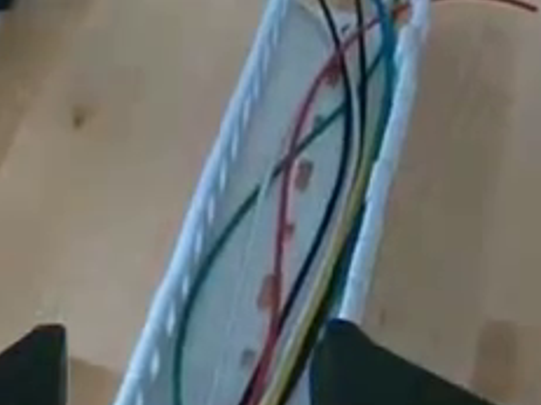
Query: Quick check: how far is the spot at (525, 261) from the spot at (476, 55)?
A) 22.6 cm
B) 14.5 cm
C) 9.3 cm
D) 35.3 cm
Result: C)
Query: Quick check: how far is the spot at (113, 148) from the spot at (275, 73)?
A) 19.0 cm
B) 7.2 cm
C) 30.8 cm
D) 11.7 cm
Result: B)
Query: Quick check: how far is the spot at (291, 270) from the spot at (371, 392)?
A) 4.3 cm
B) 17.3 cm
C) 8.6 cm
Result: B)
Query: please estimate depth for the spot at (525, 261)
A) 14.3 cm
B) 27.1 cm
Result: B)
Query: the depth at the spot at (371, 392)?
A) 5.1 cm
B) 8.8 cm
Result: B)
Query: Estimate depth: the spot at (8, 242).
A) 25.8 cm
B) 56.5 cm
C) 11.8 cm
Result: A)
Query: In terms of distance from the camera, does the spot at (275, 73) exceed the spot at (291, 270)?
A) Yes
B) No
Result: A)
